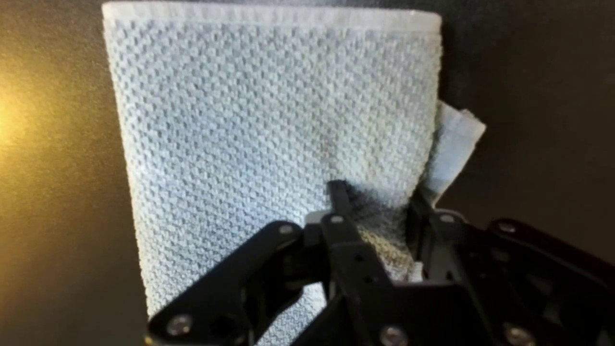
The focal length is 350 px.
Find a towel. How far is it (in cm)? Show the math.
Location: (276, 96)
Edges: (126, 159), (435, 115)
Span in pixels = √((435 - 126)² + (159 - 115)²) = 312 px
Real span ≈ 13.7 cm
Distance = focal length · real span / span in pixels = 350 · 13.7 / 312 = 15.4 cm
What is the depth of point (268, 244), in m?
0.112
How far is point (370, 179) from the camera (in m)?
0.157
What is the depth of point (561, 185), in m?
0.157
